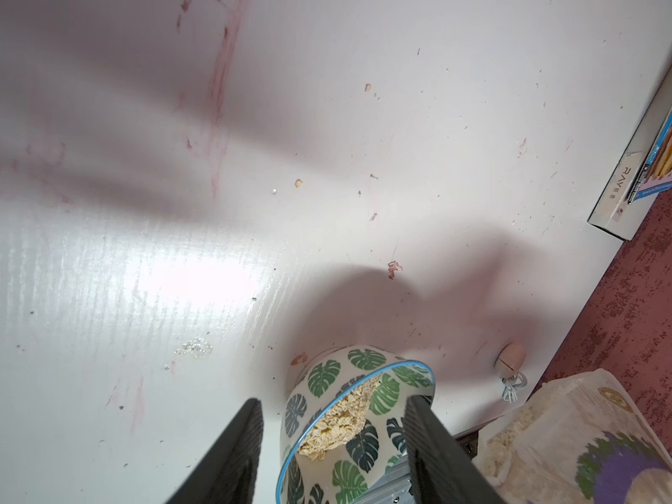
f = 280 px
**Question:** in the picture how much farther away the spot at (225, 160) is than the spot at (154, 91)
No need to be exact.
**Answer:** about 22mm

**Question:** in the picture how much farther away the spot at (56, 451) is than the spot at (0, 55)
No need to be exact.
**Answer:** about 53mm

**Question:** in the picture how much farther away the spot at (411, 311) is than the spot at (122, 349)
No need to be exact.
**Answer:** about 117mm

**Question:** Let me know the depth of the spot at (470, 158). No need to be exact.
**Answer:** about 214mm

